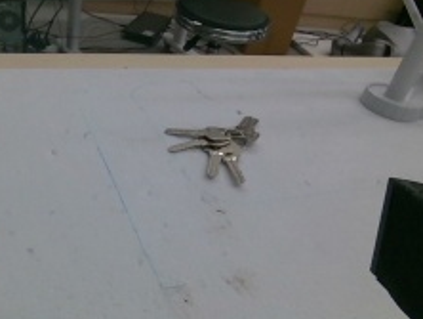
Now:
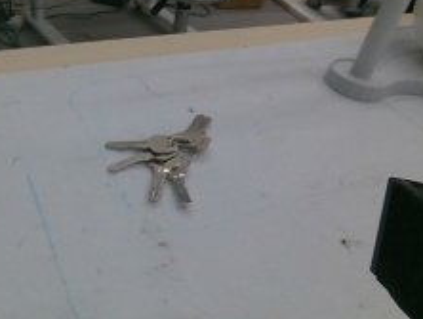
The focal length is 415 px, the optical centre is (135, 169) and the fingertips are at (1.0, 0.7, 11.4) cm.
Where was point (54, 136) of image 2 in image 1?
[119, 119]
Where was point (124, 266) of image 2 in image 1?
[188, 224]
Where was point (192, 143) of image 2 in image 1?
[243, 136]
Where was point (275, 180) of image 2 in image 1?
[318, 173]
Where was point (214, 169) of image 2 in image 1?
[263, 158]
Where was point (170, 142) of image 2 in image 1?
[223, 133]
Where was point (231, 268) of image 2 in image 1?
[282, 236]
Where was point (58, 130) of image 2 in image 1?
[122, 115]
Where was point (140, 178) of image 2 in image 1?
[197, 159]
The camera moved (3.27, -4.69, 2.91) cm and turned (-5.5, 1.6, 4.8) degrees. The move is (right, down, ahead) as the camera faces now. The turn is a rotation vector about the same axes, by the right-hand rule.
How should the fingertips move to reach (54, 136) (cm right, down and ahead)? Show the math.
Match in image 1: (119, 119)
Lens distortion: small
Without the rotation = (119, 119) rotated by (5.5, -1.6, -4.8) degrees = (101, 80)
Shift in y = 80 - 136 = -56 px
Pixels from centre = 80 - 169 = -89 px
Depth = (focal length · move down - pixels from centre · move ahead) / shift = (415 · (-4.69) - (-89) · 2.91) / (-56) = (-1946.35 - (-258.99)) / (-56) = -1687.36 / (-56) = 30.1 cm
Right of the camera = (x - centre x) · depth / focal length = (54 - 135) · 30.1 / 415 = -5.9 cm
Down from the camera = (y - centre y) · depth / focal length = (136 - 169) · 30.1 / 415 = -2.4 cm
From the fingertips = (right, down, depth) - fingertips = (-5.9, -2.4, 30.1) - (1.0, 0.7, 11.4) = (-6.9, -3.1, 18.7) cm
Between the fingers? no
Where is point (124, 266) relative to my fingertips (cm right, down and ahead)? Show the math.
Match in image 1: (188, 224)
Lens distortion: small
Without the rotation = (188, 224) rotated by (5.5, -1.6, -4.8) degrees = (179, 180)
Shift in y = 180 - 266 = -86 px
Pixels from centre = 180 - 169 = 11 px
Depth = (focal length · move down - pixels from centre · move ahead) / shift = (415 · (-4.69) - 11 · 2.91) / (-86) = (-1946.35 - 32.01) / (-86) = -1978.36 / (-86) = 23.0 cm
Right of the camera = (x - centre x) · depth / focal length = (124 - 135) · 23.0 / 415 = -0.6 cm
Down from the camera = (y - centre y) · depth / focal length = (266 - 169) · 23.0 / 415 = 5.4 cm
From the fingertips = (right, down, depth) - fingertips = (-0.6, 5.4, 23.0) - (1.0, 0.7, 11.4) = (-1.6, 4.7, 11.6) cm
Between the fingers? no
